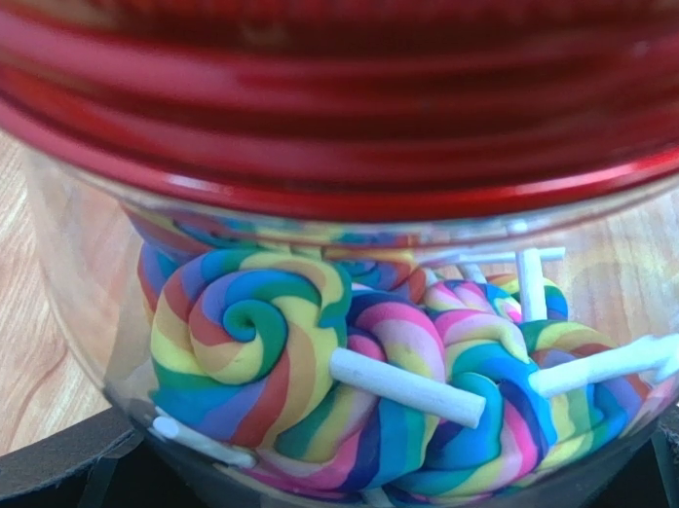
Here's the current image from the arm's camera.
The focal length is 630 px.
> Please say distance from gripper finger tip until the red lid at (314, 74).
10.5 centimetres
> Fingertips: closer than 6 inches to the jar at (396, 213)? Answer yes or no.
Yes
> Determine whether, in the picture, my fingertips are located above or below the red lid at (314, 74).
Below
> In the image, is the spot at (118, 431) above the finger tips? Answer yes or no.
No
